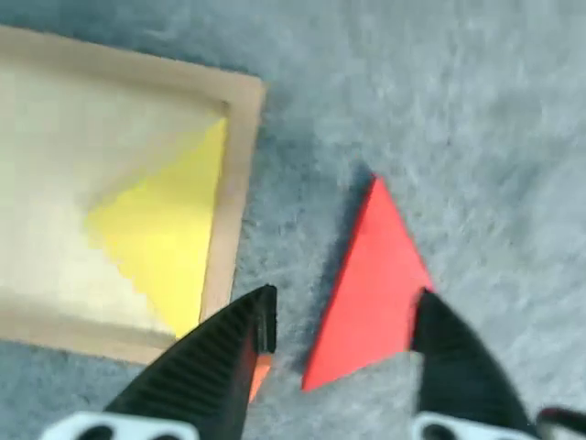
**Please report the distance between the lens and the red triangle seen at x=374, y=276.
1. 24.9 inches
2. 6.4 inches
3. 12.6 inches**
2. 6.4 inches

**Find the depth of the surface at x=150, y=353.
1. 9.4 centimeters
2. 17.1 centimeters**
2. 17.1 centimeters

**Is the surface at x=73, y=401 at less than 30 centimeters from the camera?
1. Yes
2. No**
1. Yes

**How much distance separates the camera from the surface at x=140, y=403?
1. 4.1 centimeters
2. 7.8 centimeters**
2. 7.8 centimeters

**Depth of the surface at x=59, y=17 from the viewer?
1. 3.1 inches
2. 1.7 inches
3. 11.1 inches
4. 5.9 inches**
4. 5.9 inches

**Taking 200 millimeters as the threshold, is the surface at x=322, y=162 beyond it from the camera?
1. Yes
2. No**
2. No

